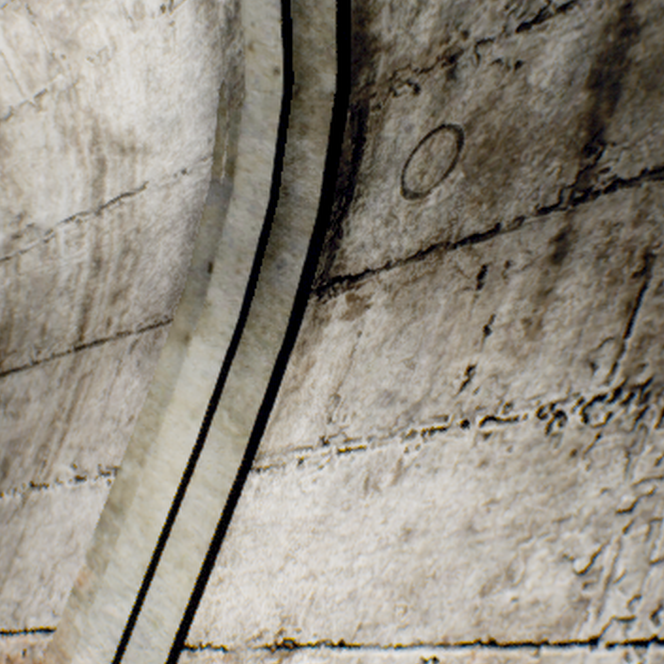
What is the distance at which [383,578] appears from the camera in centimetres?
100

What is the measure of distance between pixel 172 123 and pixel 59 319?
56 centimetres

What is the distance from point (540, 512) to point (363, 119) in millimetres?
638

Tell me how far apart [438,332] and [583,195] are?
0.30 m

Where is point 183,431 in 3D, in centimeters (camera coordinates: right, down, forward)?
(-27, 17, 112)

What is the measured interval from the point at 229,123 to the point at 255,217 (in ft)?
0.63

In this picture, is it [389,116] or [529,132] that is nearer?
[529,132]

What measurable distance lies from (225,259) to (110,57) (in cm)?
45

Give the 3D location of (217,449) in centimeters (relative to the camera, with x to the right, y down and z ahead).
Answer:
(-21, 20, 112)

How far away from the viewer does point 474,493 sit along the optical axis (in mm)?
944

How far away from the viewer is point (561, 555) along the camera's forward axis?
89 cm

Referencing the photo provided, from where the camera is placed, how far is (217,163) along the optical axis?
1.10m

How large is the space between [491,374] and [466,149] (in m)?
0.35

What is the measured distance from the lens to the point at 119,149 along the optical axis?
1176 millimetres

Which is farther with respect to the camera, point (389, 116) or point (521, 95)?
point (389, 116)

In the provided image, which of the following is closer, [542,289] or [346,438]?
[542,289]

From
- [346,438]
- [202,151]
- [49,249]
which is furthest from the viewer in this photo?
[49,249]

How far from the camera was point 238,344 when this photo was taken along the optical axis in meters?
1.11

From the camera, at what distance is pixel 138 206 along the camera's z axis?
1214 millimetres

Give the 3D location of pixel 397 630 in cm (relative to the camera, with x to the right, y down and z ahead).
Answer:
(9, 42, 98)

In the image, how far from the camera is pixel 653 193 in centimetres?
85

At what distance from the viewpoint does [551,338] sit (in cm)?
91

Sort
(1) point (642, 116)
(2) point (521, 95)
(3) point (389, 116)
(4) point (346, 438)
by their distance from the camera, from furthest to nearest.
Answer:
(4) point (346, 438) → (3) point (389, 116) → (2) point (521, 95) → (1) point (642, 116)
